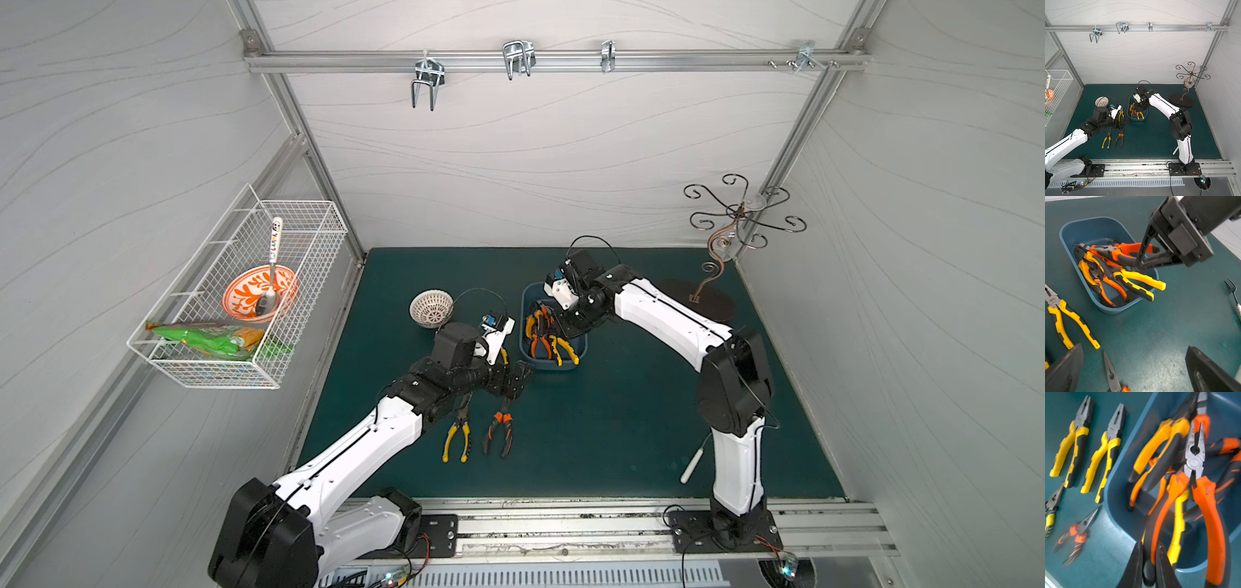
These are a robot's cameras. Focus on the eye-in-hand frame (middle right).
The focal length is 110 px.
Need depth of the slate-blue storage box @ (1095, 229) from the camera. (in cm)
27.5 cm from the camera.
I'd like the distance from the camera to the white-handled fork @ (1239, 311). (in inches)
About 14.9 in from the camera.
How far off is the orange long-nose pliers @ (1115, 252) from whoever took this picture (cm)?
Somewhere near 19.7 cm.
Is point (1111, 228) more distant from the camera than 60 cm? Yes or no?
No.
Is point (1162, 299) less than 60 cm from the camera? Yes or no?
Yes.
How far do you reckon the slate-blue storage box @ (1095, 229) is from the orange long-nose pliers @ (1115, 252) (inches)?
That's roughly 5.5 in.
